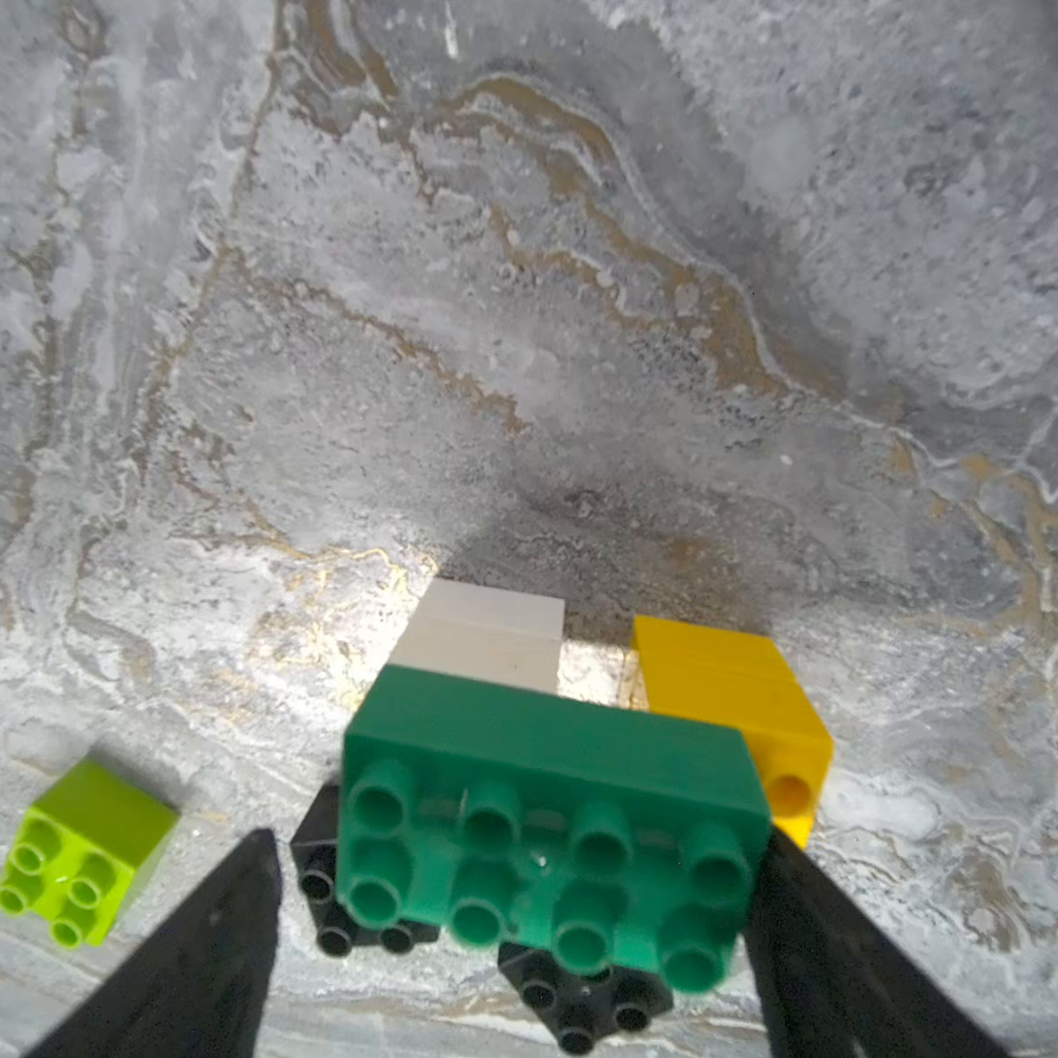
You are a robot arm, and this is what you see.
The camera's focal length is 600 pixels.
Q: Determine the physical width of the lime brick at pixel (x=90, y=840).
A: roughly 34 mm
